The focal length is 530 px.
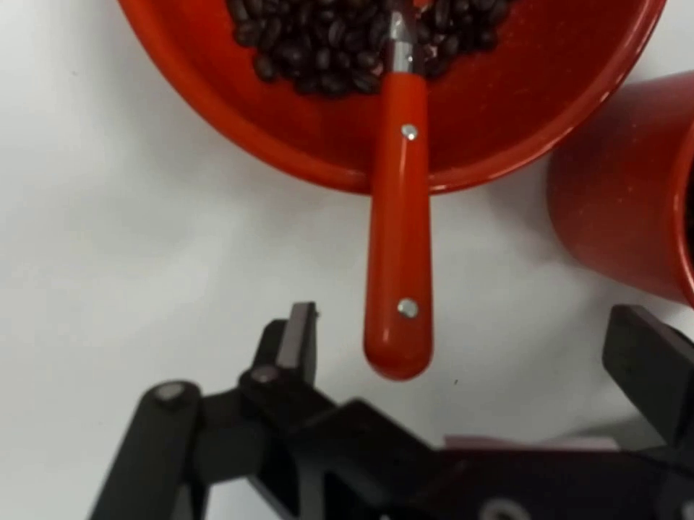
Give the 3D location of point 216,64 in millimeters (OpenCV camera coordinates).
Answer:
(-42, -63, 172)

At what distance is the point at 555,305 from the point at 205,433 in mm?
170

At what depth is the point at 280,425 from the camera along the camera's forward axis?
10.1cm

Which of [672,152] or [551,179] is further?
[551,179]

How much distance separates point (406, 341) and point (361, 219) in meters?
0.099

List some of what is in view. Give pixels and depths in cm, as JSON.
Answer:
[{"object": "red handle", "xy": [400, 238], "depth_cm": 12.7}]

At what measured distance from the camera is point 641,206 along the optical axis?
15.2 cm

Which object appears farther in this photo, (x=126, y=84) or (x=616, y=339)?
(x=126, y=84)

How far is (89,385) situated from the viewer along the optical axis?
0.689ft

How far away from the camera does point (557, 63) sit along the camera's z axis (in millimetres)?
171

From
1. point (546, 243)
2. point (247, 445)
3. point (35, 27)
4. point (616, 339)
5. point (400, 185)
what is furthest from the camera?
point (546, 243)

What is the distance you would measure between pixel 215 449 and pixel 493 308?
0.479ft

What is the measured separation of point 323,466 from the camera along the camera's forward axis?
0.300ft

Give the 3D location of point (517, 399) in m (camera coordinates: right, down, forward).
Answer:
(0.075, 0.062, 0.232)

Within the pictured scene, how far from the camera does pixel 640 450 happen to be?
0.780 ft

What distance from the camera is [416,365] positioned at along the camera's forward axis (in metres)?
0.119

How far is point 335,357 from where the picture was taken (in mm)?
219

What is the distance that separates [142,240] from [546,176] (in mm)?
163
